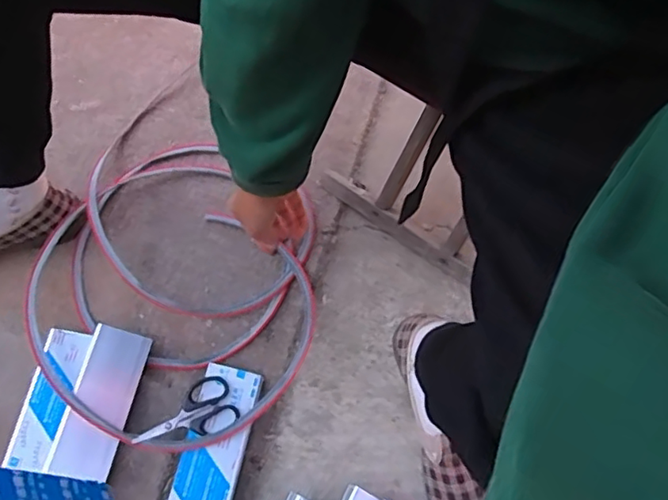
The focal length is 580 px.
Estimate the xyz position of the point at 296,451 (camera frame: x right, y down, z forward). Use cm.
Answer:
(-4.3, 23.1, 66.2)

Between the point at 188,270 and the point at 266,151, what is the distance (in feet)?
0.999

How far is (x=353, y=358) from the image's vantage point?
70.3 cm

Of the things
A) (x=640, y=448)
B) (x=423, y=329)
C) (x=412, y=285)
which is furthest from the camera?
(x=412, y=285)

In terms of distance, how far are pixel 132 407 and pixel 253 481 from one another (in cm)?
16.1

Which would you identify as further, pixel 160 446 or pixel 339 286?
pixel 339 286

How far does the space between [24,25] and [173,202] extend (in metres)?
0.332

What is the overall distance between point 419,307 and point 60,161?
21.75 inches

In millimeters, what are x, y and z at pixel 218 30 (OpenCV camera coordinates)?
(-81, -153, 400)

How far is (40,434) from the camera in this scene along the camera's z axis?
0.633 m

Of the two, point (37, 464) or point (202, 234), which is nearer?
point (37, 464)

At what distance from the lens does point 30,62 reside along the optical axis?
19.91 inches

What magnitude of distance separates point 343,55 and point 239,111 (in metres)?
0.103

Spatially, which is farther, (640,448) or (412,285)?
(412,285)

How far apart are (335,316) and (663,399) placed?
0.579 metres

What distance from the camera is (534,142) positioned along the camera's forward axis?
35.4 centimetres

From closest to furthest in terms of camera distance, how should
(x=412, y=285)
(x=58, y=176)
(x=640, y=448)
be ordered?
(x=640, y=448) < (x=412, y=285) < (x=58, y=176)

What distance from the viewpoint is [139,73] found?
87.3cm

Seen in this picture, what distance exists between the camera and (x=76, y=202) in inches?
28.89

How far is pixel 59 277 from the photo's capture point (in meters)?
0.727

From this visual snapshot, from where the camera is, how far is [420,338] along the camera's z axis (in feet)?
1.969

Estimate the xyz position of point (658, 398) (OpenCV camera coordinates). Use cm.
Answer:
(8.4, 3.8, 15.4)

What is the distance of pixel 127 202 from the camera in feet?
2.565
